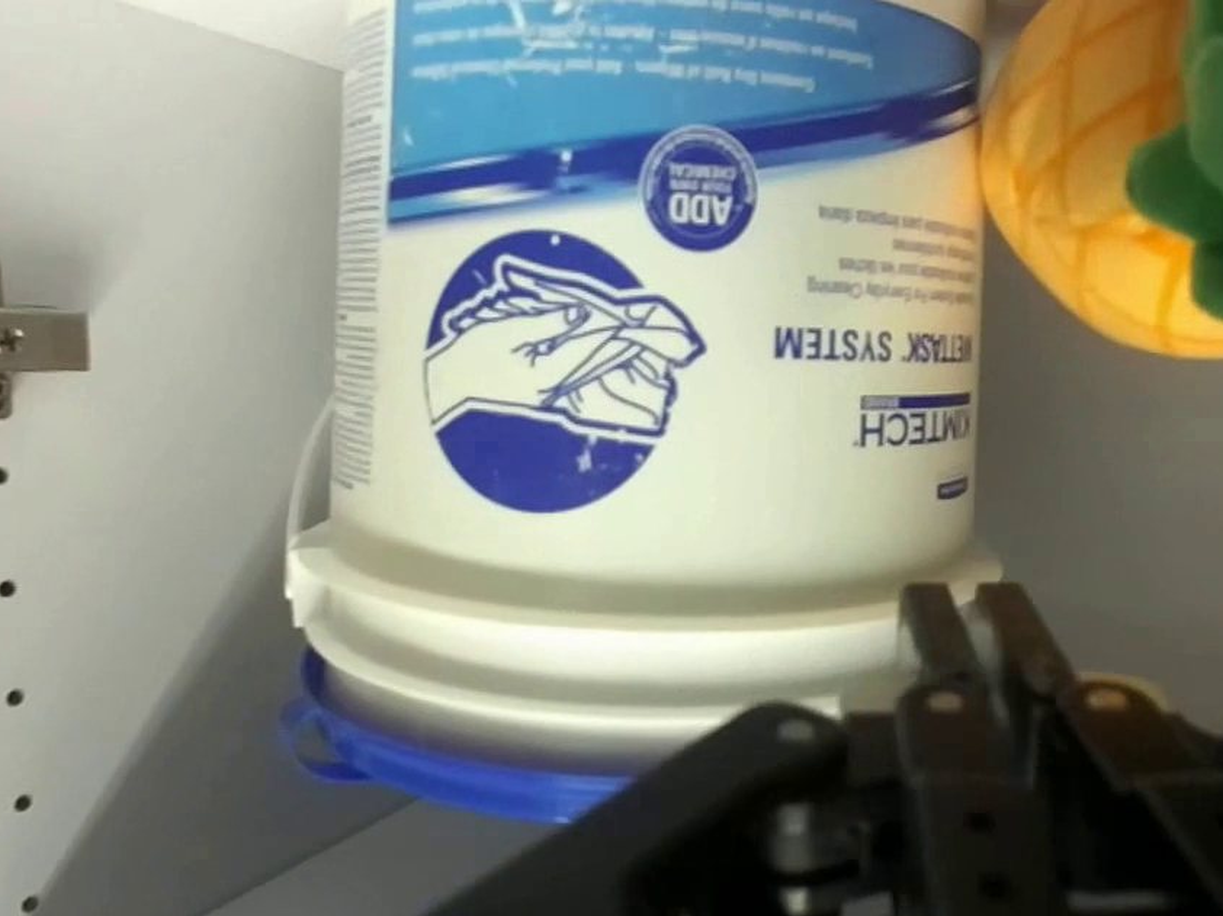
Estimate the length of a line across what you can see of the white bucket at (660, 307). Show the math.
True size ≈ 14.9 cm
Edge pixels: (336, 382), (976, 382)
Size in pixels = 976 − 336 = 640 px
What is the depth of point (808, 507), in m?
0.223
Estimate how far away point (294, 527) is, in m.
0.279
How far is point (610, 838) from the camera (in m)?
0.102
